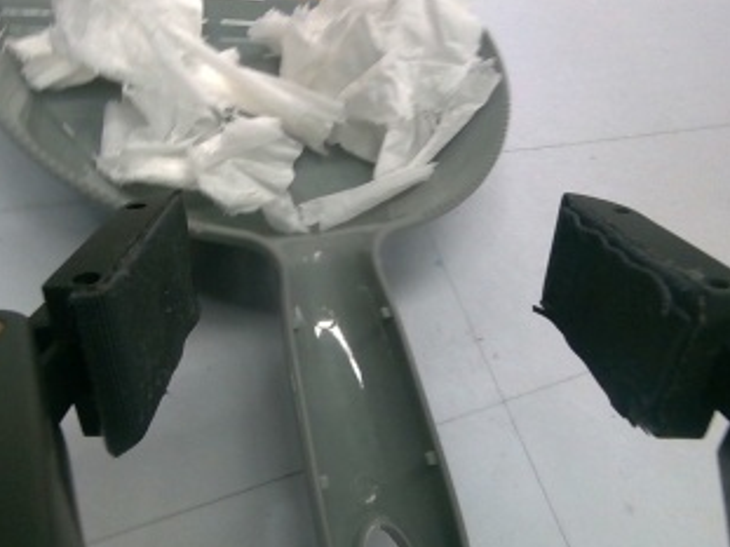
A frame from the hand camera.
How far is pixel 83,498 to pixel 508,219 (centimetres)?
16.0
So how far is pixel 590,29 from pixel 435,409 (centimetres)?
23.2
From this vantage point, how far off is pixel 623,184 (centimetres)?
22.3
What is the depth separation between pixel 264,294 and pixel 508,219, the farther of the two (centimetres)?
4.3
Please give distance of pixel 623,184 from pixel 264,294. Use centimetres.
16.4
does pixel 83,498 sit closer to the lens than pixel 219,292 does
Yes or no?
Yes
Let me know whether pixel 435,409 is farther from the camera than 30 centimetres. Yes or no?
No
